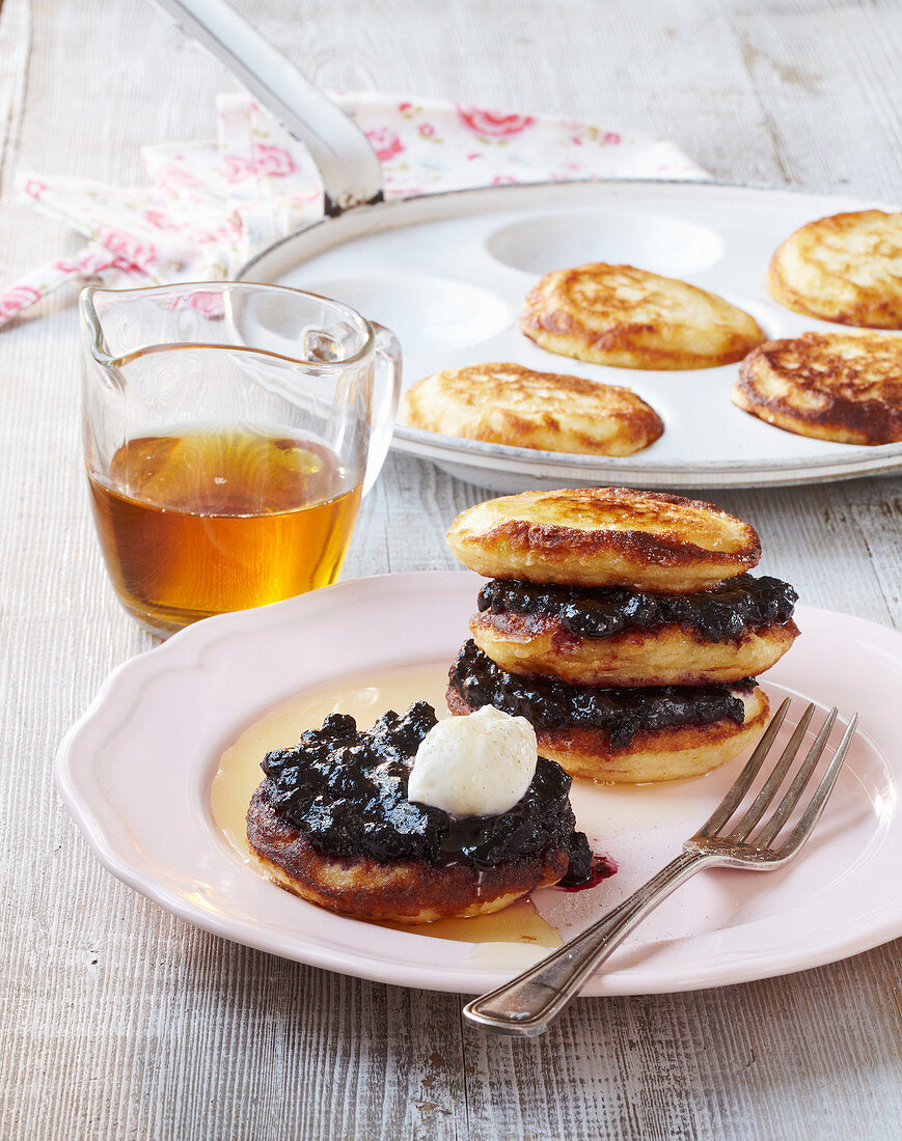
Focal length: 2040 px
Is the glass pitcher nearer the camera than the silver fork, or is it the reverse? the silver fork
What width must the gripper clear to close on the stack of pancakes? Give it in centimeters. 9.7 centimetres
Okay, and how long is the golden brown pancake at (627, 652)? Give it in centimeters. 8.3 centimetres
